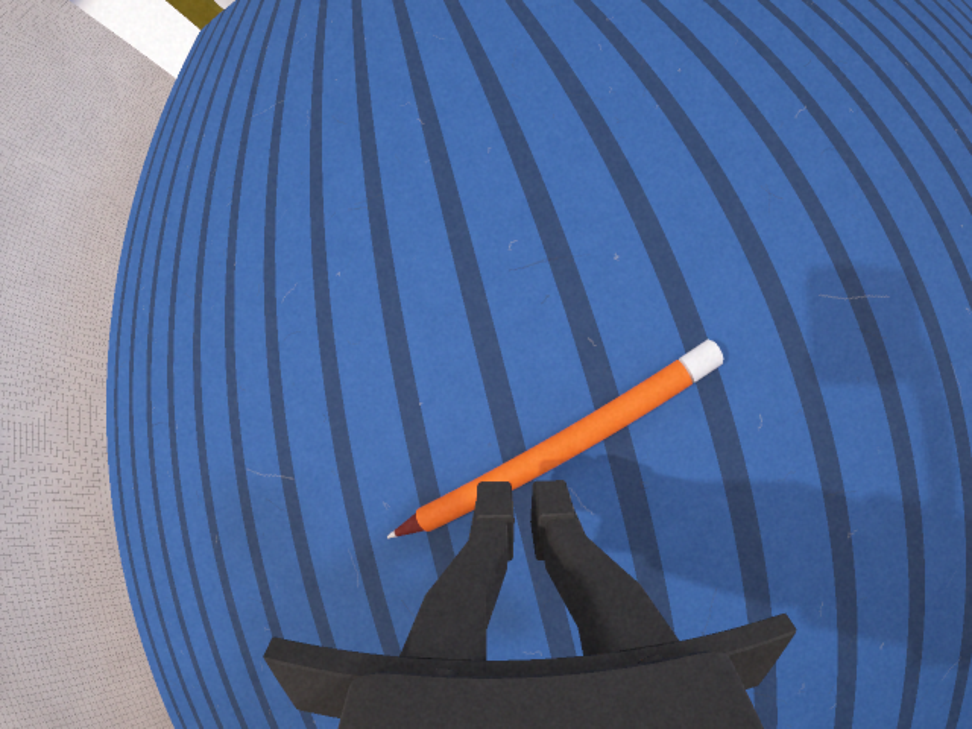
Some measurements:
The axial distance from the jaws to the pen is 2.1 cm.
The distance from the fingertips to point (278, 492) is 13.6 cm.
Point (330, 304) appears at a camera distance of 19.6 cm.
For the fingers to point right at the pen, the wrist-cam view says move up.
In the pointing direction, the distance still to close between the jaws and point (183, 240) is 17.8 cm.
